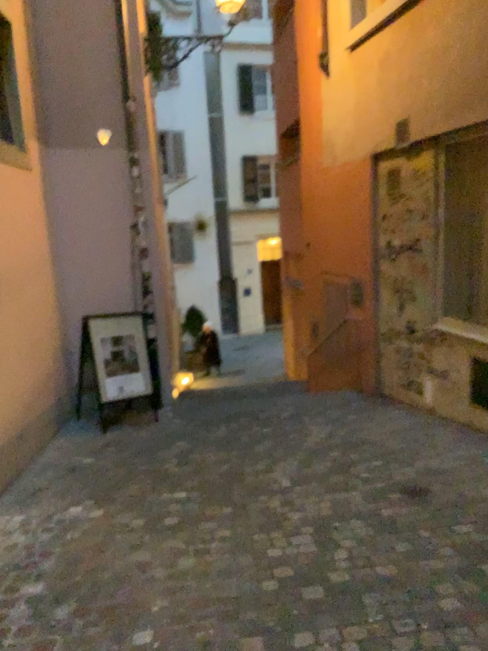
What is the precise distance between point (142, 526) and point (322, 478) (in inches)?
49.3

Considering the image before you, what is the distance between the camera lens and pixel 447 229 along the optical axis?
15.8 ft

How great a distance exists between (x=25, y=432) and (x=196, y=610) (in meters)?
2.64

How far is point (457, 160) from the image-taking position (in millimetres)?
4535

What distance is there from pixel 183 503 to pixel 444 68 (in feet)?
12.3

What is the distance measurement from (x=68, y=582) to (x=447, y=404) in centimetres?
334

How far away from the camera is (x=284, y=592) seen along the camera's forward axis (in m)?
2.37

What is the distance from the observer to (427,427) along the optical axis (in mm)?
4508

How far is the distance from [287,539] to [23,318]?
9.53 feet

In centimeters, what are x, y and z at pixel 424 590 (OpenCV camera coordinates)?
(76, 114, 227)

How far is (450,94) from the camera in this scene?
4203 millimetres

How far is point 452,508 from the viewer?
2996mm

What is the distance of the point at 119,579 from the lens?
2.54m

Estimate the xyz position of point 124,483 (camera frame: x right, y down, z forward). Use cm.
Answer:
(-82, 114, 376)

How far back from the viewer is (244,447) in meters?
4.47

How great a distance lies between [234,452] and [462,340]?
6.84ft

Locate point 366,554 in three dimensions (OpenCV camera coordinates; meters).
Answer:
(0.59, 1.13, 2.61)

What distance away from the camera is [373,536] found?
109 inches
